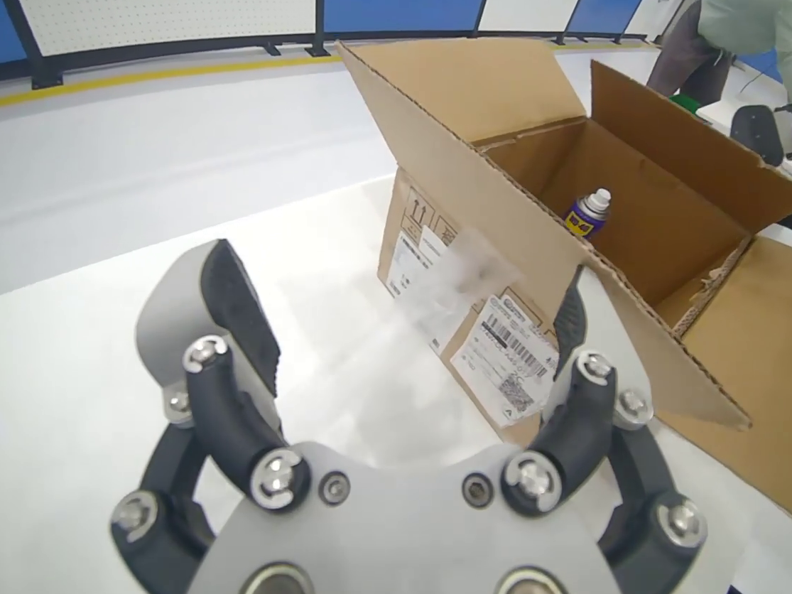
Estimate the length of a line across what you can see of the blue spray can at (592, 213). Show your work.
Real span ≈ 4.1 cm
Endpoints: (578, 199), (603, 224)
Apparent span = √((603 - 578)² + (224 - 199)²) = 35 px
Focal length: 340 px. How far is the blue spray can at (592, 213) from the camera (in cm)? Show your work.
Distance from the camera = focal length · real span / apparent span = 340 · 4.1 / 35 = 39.8 cm
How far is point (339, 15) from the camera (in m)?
2.16
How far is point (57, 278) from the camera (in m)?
0.32
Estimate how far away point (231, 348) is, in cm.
8.8
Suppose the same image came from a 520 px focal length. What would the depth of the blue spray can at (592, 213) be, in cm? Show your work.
Distance from the camera = focal length · real span / apparent span = 520 · 4.1 / 35 = 60.9 cm
